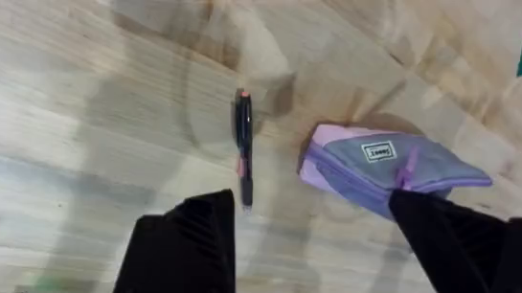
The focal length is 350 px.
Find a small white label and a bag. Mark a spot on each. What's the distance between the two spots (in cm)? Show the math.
Small white label: pixel (380, 151), depth ~ 37.1 cm
Bag: pixel (363, 162), depth ~ 35.9 cm
Offset in the image plane ~ 2.6 cm
Depth offset = 37.1 - 35.9 = 1.2 cm
Straight-line distance = sqrt(offset in the image plane**2 + depth offset**2) = sqrt(2.6**2 + 1.2**2) = 2.9 cm
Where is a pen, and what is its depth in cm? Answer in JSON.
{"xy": [243, 99], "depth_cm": 33.5}
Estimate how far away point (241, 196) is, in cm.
39.4
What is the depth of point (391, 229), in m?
0.547
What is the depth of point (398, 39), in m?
0.380
